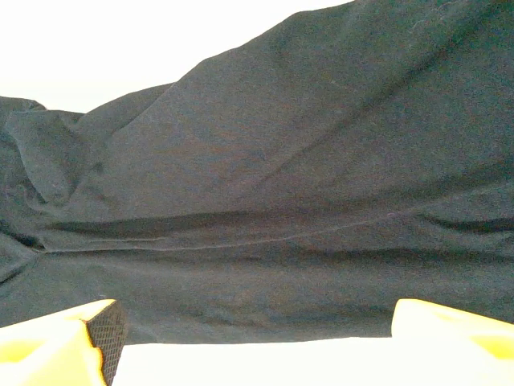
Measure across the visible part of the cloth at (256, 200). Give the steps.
Physical size ≈ 21.7 cm
Opposite edges: (256, 38), (256, 342)
Apparent size = 342 - 38 = 304 px
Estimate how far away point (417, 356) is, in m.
0.081
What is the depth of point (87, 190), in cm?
27.8
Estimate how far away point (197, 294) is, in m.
0.249
